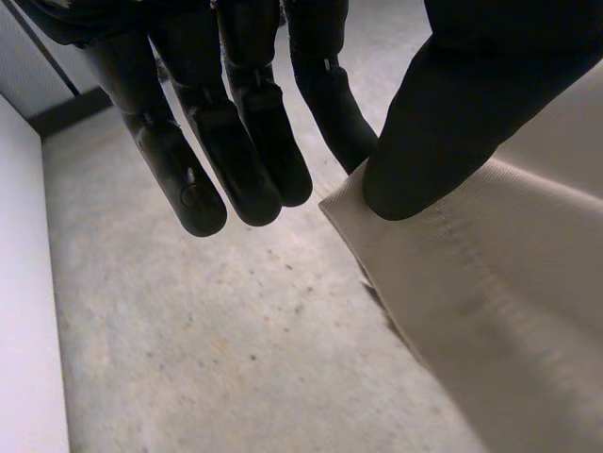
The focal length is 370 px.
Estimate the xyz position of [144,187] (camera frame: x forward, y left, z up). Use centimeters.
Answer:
(91.0, 38.9, 10.4)

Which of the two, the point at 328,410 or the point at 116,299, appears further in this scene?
the point at 116,299

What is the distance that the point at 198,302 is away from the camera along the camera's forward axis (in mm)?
665

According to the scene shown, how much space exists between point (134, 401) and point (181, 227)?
0.350 meters

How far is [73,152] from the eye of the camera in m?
1.085

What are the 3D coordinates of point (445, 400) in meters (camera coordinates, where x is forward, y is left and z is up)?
(0.486, -0.189, -0.226)

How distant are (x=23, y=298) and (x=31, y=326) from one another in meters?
0.057

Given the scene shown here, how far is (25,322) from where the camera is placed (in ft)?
2.048

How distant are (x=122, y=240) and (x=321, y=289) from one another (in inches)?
18.59

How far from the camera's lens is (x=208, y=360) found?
0.591 meters

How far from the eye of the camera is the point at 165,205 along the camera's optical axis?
853mm

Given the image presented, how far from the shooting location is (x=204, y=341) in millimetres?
614

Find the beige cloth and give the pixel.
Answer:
(499, 311)

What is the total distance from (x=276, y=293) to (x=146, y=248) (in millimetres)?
321

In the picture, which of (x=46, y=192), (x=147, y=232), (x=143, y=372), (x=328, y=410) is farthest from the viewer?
(x=46, y=192)

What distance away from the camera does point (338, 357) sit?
0.551 m

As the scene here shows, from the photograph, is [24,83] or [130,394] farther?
[24,83]

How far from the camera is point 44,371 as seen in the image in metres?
0.601
